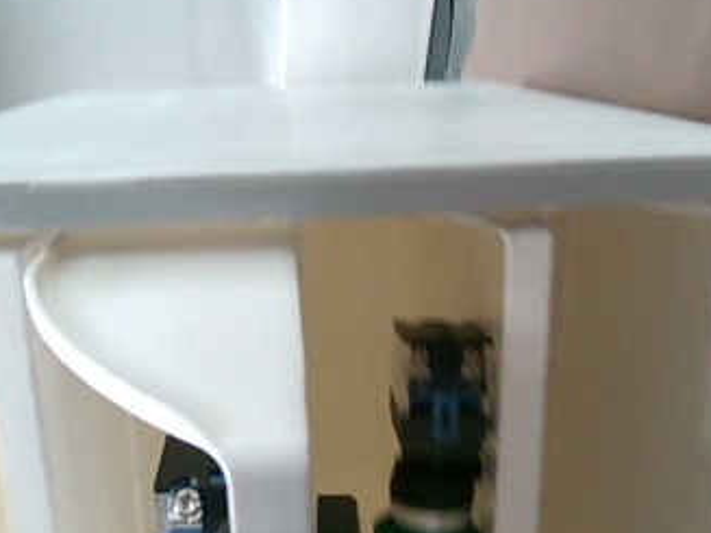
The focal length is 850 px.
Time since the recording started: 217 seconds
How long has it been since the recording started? It has been 217 seconds since the recording started.
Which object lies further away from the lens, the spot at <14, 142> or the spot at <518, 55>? spot at <518, 55>
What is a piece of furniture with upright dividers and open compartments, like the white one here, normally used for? storing and organizing things
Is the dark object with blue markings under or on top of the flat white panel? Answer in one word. Under
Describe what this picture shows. A white unit with a flat top and upright dividers, one with a curved edge, has dark objects with bits of blue in its open spaces, and a pinkish surface is visible behind it.
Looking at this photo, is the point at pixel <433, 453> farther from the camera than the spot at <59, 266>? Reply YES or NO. YES.
